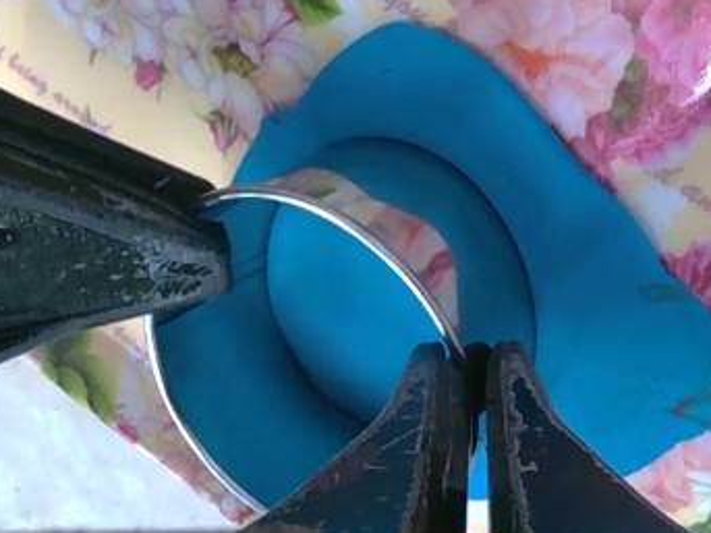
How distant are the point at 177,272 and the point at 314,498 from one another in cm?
7.9

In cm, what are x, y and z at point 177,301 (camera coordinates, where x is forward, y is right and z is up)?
(16.3, -3.0, -0.6)

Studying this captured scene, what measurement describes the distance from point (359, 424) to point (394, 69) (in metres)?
0.07

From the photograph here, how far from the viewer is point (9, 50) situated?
0.713 ft

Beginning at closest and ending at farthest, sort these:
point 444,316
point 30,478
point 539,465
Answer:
point 539,465, point 444,316, point 30,478

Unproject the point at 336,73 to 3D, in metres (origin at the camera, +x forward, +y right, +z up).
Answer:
(0.164, -0.003, 0.035)

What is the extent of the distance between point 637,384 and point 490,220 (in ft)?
0.13

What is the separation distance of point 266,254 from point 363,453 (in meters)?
0.09

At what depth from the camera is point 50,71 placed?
0.696 feet

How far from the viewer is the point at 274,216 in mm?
178

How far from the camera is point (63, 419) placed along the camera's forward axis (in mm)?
286

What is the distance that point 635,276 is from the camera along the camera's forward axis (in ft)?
0.48

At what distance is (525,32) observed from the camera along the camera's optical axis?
140 millimetres

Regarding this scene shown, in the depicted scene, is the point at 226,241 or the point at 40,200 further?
the point at 226,241

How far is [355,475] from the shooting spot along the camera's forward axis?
90mm

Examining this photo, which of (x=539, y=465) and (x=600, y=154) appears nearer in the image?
(x=539, y=465)

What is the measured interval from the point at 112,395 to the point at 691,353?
155 mm

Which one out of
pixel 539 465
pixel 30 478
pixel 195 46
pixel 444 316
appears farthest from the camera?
pixel 30 478

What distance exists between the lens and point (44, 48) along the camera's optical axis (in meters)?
0.21

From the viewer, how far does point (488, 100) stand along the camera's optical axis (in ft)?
0.48

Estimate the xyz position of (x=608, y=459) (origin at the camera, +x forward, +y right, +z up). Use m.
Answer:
(0.163, 0.047, -0.036)

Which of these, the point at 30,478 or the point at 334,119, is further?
the point at 30,478

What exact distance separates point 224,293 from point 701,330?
0.08 metres
